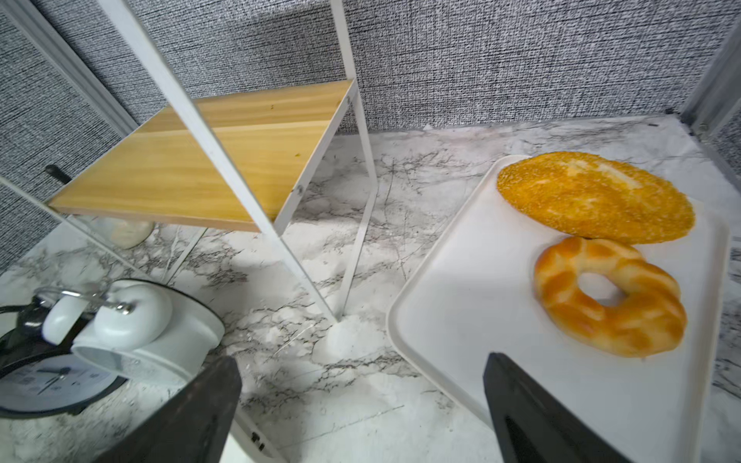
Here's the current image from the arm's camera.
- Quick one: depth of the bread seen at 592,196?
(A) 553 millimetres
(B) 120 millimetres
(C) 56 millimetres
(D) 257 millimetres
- D
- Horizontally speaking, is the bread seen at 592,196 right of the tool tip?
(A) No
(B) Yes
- B
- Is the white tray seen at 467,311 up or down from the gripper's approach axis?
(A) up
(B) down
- B
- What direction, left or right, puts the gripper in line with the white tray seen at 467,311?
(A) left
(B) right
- B
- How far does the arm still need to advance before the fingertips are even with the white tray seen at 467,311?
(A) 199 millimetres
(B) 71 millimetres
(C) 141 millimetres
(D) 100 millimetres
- C
